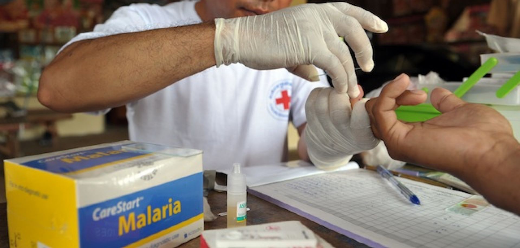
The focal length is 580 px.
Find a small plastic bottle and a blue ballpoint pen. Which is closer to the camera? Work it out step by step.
Small plastic bottle: at (236, 198), depth ≈ 60.7 cm
Blue ballpoint pen: at (398, 185), depth ≈ 73.8 cm
Compare the depths: 60.7 < 73.8
Answer: small plastic bottle
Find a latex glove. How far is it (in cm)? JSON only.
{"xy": [301, 41], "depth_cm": 68.8}
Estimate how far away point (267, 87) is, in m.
1.061
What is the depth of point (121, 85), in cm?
74.0
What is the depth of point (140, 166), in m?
0.527
